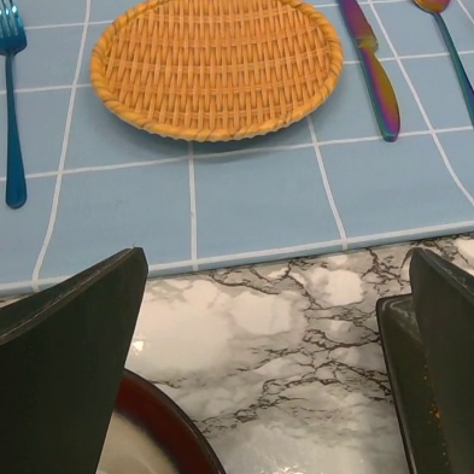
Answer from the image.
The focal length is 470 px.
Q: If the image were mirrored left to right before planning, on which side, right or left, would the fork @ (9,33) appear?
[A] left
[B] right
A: [B] right
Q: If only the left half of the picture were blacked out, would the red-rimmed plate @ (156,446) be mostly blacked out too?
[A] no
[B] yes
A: [B] yes
